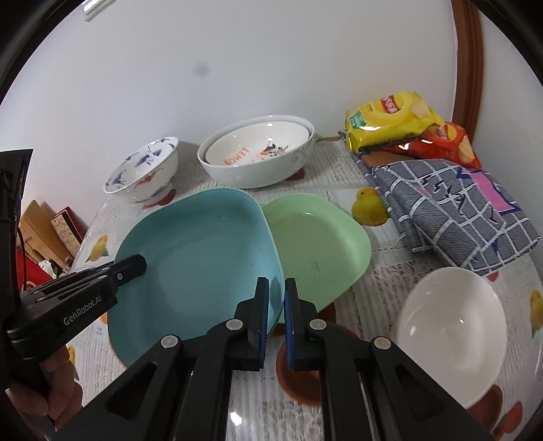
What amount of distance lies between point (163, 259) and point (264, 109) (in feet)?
1.169

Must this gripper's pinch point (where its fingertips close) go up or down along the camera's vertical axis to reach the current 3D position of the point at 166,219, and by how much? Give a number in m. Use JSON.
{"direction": "up", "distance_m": 0.048}

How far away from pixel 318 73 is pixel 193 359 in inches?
18.11

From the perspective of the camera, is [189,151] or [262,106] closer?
[262,106]

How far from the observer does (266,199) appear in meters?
0.301

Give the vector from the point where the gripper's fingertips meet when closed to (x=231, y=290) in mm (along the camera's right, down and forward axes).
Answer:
(-33, 6, 16)

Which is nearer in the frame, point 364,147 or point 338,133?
point 364,147

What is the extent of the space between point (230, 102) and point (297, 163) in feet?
0.732

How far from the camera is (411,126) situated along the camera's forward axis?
0.262 m

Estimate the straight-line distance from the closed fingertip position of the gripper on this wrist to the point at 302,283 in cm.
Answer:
9.1

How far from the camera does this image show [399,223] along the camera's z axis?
8.99 inches

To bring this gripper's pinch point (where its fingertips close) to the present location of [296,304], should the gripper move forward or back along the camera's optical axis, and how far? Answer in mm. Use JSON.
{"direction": "back", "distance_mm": 38}

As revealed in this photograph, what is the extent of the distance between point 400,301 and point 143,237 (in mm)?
265

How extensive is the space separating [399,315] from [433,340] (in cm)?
8.3

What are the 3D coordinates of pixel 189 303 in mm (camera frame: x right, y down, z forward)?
(-67, 56, 147)

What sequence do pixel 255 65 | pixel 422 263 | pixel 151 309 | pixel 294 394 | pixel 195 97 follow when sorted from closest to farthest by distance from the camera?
1. pixel 294 394
2. pixel 151 309
3. pixel 422 263
4. pixel 255 65
5. pixel 195 97

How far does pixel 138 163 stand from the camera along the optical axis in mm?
391

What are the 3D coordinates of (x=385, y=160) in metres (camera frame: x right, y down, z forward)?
(0.193, -0.126, 0.319)

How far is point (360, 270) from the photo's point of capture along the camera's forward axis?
7.67 inches

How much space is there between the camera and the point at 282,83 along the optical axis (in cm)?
34.0

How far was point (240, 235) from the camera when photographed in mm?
164

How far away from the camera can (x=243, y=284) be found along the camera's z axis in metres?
0.144

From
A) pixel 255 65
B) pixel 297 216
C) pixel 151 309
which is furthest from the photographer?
pixel 255 65

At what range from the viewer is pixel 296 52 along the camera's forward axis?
290 millimetres

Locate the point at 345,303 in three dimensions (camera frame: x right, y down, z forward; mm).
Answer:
(70, 72, 193)

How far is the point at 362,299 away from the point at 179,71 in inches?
19.45

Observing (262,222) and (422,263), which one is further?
(422,263)
